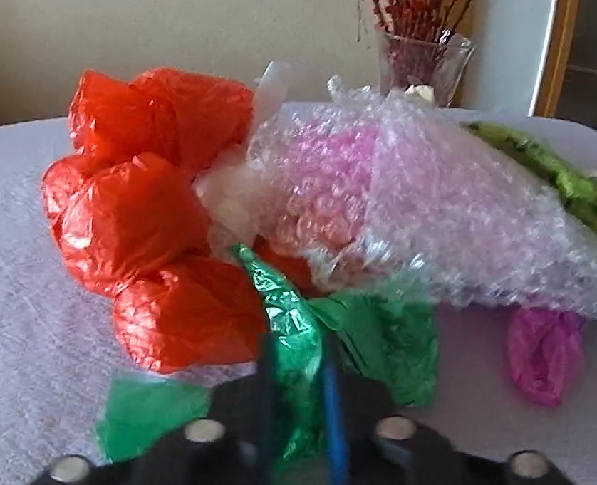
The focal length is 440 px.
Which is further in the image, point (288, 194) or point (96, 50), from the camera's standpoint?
point (96, 50)

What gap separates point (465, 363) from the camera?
16.6 centimetres

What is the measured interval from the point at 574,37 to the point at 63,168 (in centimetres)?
142.9

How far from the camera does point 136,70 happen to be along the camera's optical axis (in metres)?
0.843

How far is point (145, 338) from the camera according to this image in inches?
5.19

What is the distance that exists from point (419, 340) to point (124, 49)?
35.20 inches

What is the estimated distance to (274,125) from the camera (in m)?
0.199

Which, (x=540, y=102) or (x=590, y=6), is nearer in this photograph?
(x=540, y=102)

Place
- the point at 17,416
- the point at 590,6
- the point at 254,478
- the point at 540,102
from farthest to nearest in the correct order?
the point at 590,6, the point at 540,102, the point at 17,416, the point at 254,478

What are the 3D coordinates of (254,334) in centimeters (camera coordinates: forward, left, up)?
(14.1, 1.4, -3.0)

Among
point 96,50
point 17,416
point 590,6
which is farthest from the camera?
point 590,6

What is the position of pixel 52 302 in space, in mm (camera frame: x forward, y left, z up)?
(187, 119, -29)

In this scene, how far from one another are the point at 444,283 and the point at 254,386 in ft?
0.249

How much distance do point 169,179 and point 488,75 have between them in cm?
91.4

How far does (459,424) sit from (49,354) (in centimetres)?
16.9

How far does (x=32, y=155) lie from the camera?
312 millimetres

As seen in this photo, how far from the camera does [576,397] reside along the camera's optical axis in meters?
0.148

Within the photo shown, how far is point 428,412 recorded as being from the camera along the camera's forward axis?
5.82 inches

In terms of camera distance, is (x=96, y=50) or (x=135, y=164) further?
(x=96, y=50)

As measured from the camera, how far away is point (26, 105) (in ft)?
2.834

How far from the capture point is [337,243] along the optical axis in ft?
0.506

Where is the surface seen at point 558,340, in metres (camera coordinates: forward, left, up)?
(0.155, -0.107, -0.040)

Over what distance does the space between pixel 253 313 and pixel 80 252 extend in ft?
0.229
